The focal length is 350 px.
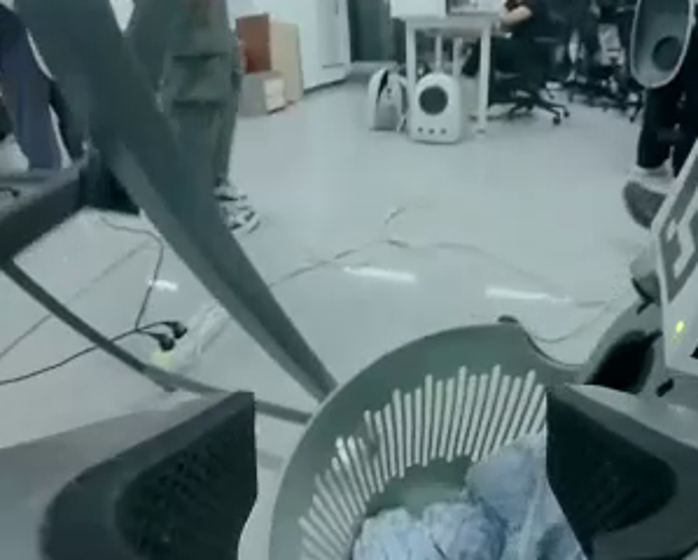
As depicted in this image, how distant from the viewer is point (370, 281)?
3.134 feet

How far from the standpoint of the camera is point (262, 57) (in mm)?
3218

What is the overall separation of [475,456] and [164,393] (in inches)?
24.06

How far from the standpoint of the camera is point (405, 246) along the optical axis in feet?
3.543

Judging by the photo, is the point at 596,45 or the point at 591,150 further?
the point at 596,45

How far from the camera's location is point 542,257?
94.7 cm

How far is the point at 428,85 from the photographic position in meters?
1.778

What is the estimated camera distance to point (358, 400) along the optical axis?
342 mm

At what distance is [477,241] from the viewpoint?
105.9 centimetres

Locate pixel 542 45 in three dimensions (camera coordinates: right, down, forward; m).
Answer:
(1.363, -1.657, 1.929)

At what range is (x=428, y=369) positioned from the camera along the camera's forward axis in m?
0.379

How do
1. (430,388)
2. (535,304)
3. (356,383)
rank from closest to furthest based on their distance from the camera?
(356,383), (430,388), (535,304)

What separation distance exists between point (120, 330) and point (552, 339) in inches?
41.67

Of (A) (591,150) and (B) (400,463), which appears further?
(A) (591,150)

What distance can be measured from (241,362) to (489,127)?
233.1 centimetres

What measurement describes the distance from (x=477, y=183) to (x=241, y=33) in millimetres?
3236

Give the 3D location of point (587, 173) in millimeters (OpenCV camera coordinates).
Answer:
(1163, -497, 1437)

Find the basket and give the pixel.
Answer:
[339, 479]
